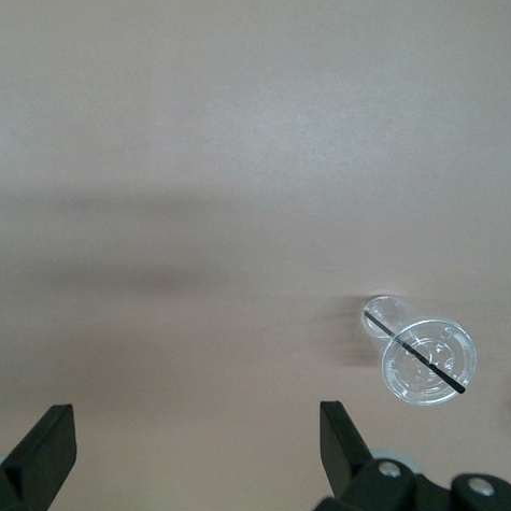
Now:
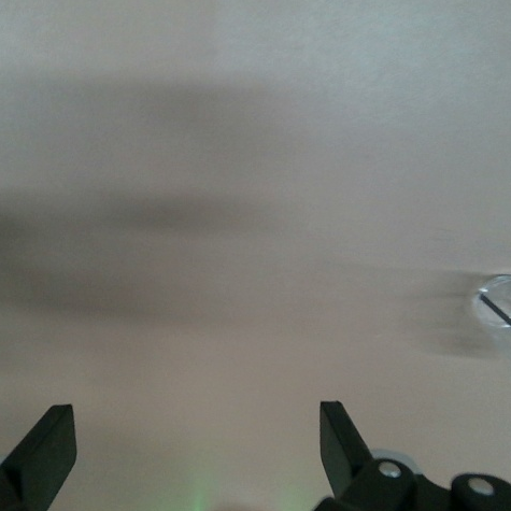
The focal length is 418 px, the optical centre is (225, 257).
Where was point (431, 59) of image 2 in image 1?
[298, 144]
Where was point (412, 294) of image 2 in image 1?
[315, 316]
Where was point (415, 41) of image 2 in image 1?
[286, 133]
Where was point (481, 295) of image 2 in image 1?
[365, 312]
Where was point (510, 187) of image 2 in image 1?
[369, 229]
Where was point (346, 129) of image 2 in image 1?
[247, 194]
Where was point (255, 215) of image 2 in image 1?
[187, 262]
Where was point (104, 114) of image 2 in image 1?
[68, 191]
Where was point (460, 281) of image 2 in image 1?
[349, 303]
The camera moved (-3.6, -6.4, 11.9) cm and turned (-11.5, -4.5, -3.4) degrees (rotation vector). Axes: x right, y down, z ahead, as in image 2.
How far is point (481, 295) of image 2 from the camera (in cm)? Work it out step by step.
Same point in image 1: (365, 312)
Lens distortion: small
Corrected for the turn = (365, 312) rotated by (11.5, 4.5, 3.4) degrees = (400, 238)
Disparity in x = 400 - 481 = -81 px
Pixels from centre = 400 - 225 = 175 px
Depth = (focal length · move right - pixels from centre · move ahead) / disparity = (418 · (-3.6) - 175 · 11.9) / (-81) = (-1504.8 - 2082.5) / (-81) = -3587.3 / (-81) = 44.3 cm
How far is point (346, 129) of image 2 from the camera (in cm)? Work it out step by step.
Same point in image 1: (247, 194)
Lens distortion: small
Corrected for the turn = (247, 194) rotated by (11.5, 4.5, 3.4) degrees = (289, 106)
Disparity in x = 289 - 346 = -57 px
Pixels from centre = 289 - 225 = 64 px
Depth = (focal length · move right - pixels from centre · move ahead) / disparity = (418 · (-3.6) - 64 · 11.9) / (-57) = (-1504.8 - 761.6) / (-57) = -2266.4 / (-57) = 39.8 cm
